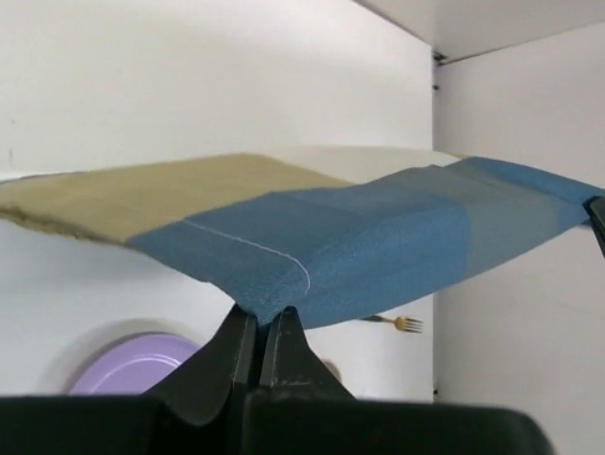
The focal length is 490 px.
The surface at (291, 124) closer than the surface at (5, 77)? No
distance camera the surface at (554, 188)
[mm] 391
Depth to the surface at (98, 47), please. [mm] 489
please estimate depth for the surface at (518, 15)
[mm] 835
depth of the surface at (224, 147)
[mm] 596
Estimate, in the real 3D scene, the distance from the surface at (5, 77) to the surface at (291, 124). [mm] 357
